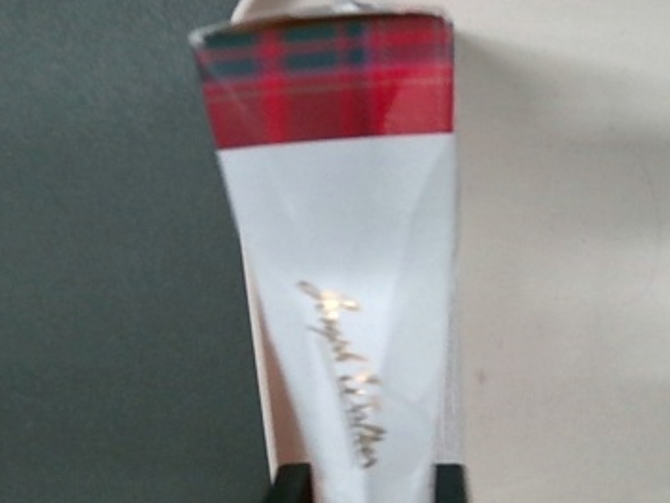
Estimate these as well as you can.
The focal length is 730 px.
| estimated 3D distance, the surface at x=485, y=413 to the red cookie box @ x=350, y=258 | 120 millimeters |
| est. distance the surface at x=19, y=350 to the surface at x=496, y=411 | 157 millimeters |
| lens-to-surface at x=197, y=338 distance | 238 millimeters |
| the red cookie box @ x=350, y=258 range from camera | 128 millimeters |
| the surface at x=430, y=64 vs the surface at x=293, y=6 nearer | the surface at x=430, y=64 |
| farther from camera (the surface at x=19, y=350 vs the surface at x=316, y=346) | the surface at x=19, y=350 |
